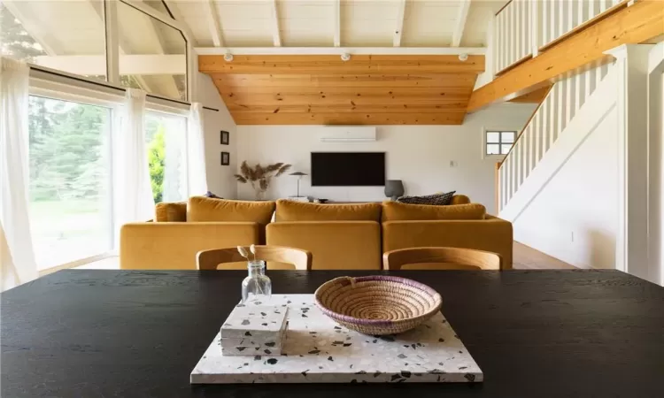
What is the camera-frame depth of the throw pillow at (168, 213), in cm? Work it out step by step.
Edge pixels: (154, 211), (186, 211)
True size parallel to the image plane ~ 26.3 cm
Size in pixels = 186 - 154 = 32 px
Focal length ~ 390 px
Depth = focal length * true size / size in pixels = 390 * 26.3 / 32 = 320.5 cm
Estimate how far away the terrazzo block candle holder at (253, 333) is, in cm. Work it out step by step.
Edge pixels: (220, 329), (286, 329)
True size parallel to the image plane ~ 13.7 cm
Size in pixels = 286 - 220 = 66 px
Depth = focal length * true size / size in pixels = 390 * 13.7 / 66 = 81.0 cm
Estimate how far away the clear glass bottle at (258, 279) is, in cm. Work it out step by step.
Edge pixels: (255, 260), (255, 300)
True size parallel to the image plane ~ 11.5 cm
Size in pixels = 300 - 260 = 40 px
Depth = focal length * true size / size in pixels = 390 * 11.5 / 40 = 112.1 cm
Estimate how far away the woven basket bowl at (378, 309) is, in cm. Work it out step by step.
Edge pixels: (317, 305), (442, 302)
True size parallel to the image plane ~ 33.2 cm
Size in pixels = sqrt((442 - 317)**2 + (305 - 302)**2) = 125 px
Depth = focal length * true size / size in pixels = 390 * 33.2 / 125 = 103.6 cm
